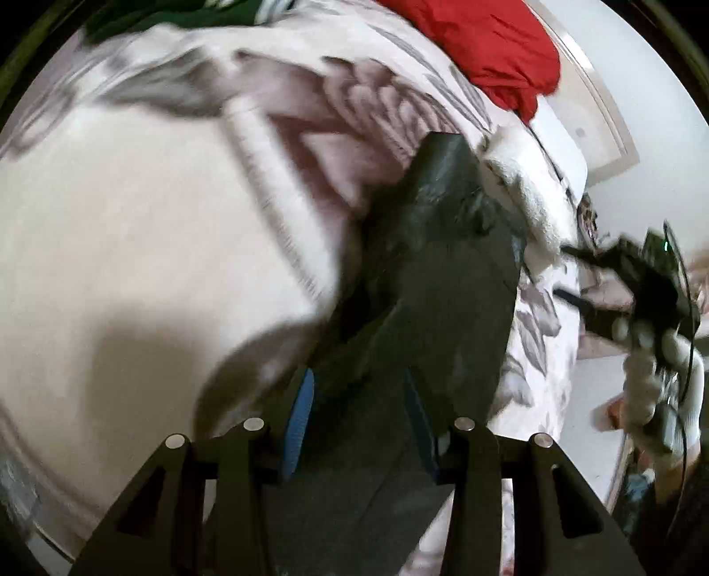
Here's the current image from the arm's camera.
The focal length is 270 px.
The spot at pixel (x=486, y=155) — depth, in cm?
Approximately 36.5 cm
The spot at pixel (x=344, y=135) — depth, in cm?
Approximately 23.8 cm
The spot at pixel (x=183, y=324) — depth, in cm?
Approximately 14.4 cm
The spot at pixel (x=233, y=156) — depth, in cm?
Approximately 17.4 cm
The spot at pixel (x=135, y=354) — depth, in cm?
Approximately 12.3 cm
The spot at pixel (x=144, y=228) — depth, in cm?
Approximately 13.5 cm
